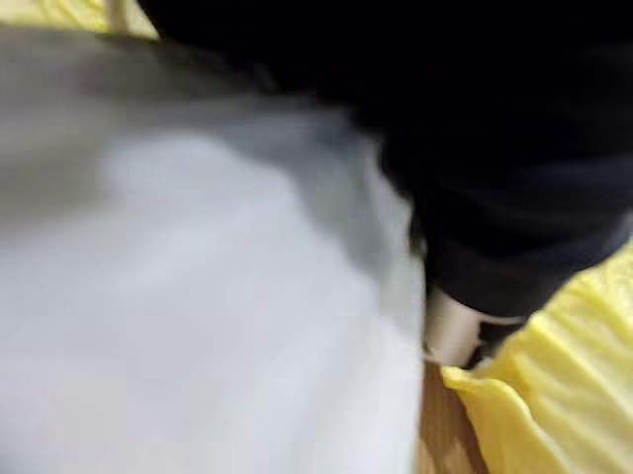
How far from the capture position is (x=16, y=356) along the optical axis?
0.07 metres

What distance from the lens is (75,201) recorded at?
3.42 inches

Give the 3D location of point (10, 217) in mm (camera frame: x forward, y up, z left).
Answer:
(78, 8, 83)

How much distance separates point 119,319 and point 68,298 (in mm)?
13

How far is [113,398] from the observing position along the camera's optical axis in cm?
7.0

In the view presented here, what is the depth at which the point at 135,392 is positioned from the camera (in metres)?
0.07

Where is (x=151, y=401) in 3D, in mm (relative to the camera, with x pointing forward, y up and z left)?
(74, -38, 42)

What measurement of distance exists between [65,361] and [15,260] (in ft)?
0.09

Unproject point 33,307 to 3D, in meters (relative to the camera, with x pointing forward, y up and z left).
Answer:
(0.071, -0.015, 0.069)

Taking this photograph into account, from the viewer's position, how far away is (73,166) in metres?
0.09

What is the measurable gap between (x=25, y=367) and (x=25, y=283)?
0.02 m

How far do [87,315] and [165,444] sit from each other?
37 mm

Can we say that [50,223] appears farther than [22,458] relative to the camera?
Yes

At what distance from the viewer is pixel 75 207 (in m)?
0.09

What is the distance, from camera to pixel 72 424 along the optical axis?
65 mm

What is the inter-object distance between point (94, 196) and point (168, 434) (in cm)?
7.1

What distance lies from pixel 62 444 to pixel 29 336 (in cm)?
2.5

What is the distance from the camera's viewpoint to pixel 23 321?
69mm

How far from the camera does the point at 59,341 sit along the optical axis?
0.07 metres
